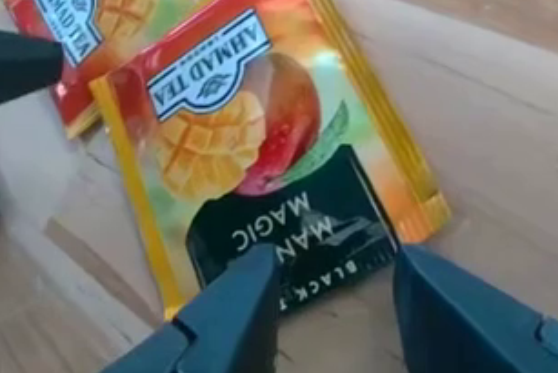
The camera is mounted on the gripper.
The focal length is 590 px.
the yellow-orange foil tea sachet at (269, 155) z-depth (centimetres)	12.4
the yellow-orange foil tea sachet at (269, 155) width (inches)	2.4
